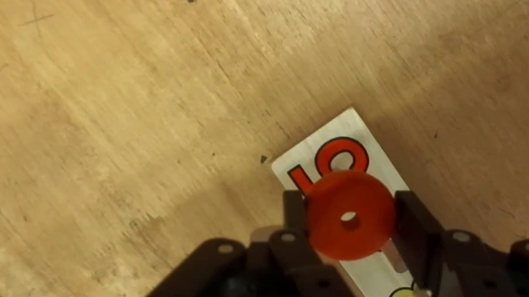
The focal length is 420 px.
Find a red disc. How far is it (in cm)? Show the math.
Position in the image: (357, 243)
Endpoints: (346, 170), (354, 259)
Size in the image = √((354 - 346)² + (259 - 170)²) = 89 px
Physical size ≈ 3.5 cm
Depth = focal length · physical size / size in the image = 420 · 3.5 / 89 = 16.5 cm
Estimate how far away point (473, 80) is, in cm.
22.3
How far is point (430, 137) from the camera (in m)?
0.229
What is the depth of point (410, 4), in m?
0.217
